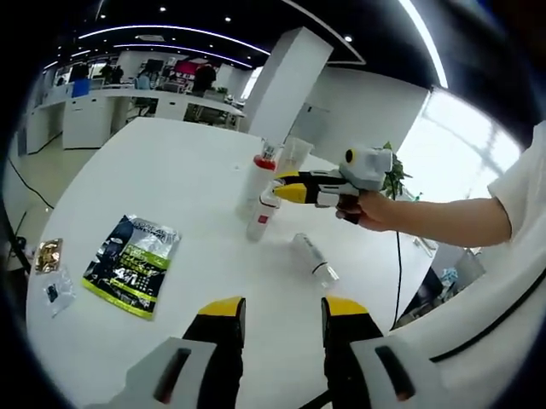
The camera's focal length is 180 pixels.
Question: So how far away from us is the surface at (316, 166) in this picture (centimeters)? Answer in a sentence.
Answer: It's 108.5cm away.

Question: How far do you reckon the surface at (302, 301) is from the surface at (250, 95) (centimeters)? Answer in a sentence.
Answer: They're about 316.4cm apart.

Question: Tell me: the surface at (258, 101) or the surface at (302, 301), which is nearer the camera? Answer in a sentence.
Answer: The surface at (302, 301) is nearer.

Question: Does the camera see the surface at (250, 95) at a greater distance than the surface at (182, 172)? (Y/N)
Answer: Y

